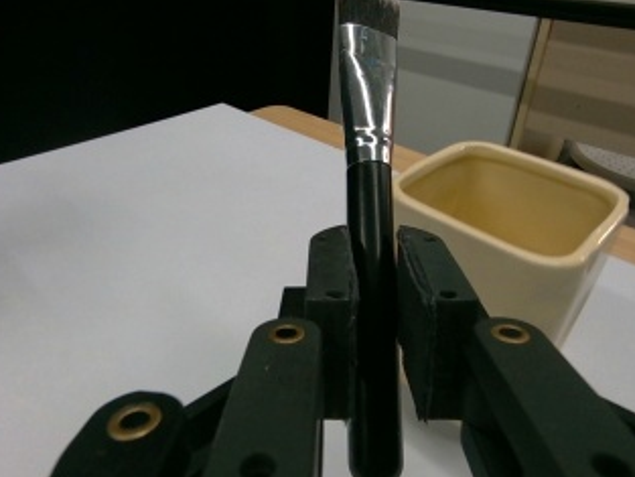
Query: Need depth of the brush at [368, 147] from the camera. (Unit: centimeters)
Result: Estimated at 9.4 cm.
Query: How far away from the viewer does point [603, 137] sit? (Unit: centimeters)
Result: It's 121.0 cm away.
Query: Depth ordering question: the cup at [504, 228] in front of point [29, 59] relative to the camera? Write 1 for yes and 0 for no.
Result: 1
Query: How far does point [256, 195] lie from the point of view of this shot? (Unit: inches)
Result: Around 15.5 in.
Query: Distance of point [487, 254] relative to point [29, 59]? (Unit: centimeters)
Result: That's roughly 107.8 cm.
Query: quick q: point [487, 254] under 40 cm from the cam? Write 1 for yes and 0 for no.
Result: 1
